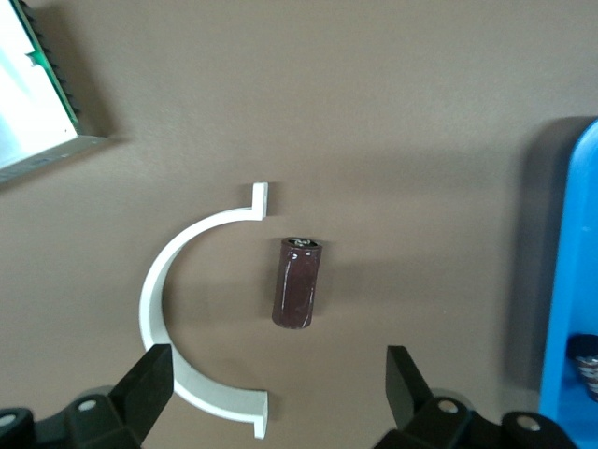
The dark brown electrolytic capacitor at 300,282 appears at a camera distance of 0.254 metres.
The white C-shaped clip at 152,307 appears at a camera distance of 0.266 metres.
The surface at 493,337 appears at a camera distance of 0.295 metres.
